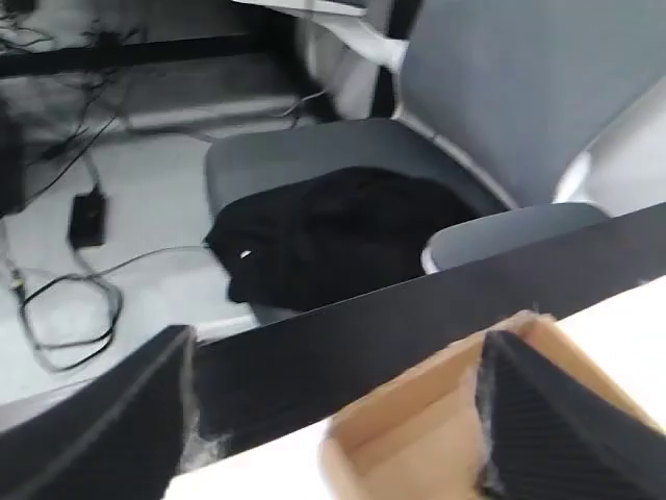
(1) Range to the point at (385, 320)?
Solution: 0.334 m
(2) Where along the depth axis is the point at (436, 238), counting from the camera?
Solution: 0.439 m
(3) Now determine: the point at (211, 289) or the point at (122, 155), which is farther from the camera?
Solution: the point at (122, 155)
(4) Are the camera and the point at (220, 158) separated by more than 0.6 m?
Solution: yes
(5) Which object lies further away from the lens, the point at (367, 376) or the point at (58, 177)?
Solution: the point at (58, 177)
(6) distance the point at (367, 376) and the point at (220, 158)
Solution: 0.618 m
